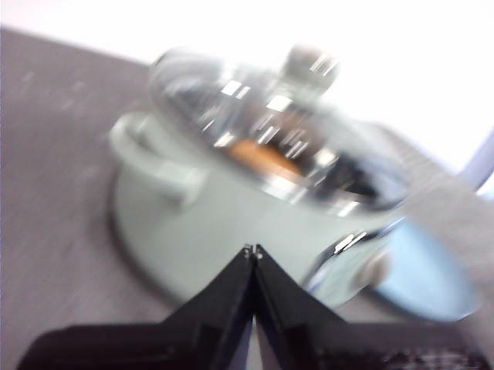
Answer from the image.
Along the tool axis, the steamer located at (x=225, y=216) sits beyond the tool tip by 9 cm.
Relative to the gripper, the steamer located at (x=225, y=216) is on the left.
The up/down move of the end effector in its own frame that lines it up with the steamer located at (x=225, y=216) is 3 cm down.
